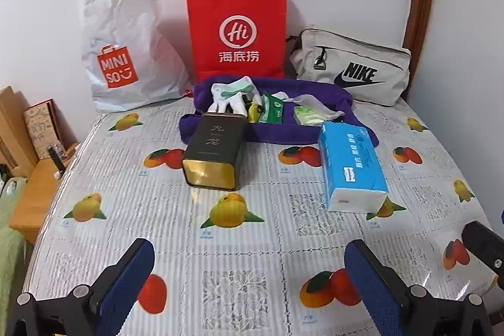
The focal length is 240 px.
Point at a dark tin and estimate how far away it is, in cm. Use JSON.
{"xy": [215, 149], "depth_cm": 33.4}
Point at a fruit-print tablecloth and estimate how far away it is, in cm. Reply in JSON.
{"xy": [253, 226], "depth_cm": 32.1}
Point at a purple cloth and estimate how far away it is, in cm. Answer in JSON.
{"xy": [284, 134], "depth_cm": 42.5}
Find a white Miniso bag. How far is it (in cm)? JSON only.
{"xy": [126, 50], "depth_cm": 39.0}
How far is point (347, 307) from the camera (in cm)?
23.9
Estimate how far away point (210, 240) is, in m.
0.302
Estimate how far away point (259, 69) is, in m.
0.550
